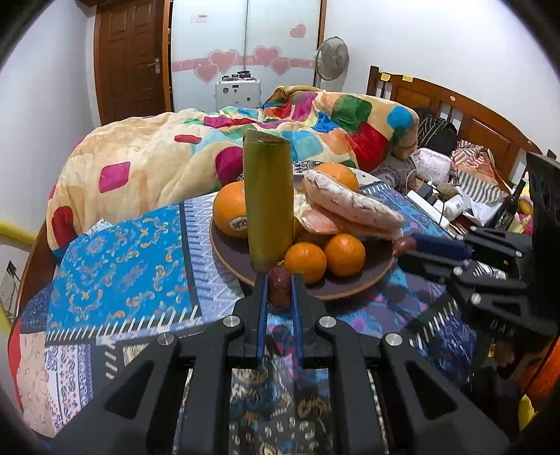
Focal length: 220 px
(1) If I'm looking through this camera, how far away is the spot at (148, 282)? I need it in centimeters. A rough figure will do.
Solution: The camera is 18 centimeters from the spot at (148, 282).
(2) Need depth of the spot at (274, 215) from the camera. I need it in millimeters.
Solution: I'd estimate 158 millimeters.
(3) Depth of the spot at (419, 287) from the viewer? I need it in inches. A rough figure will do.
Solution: Maybe 7 inches.
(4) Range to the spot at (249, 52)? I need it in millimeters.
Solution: Roughly 1499 millimeters.
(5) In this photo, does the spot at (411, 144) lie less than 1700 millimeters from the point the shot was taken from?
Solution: Yes
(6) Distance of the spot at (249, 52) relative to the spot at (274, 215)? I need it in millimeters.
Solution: Around 2100 millimeters.
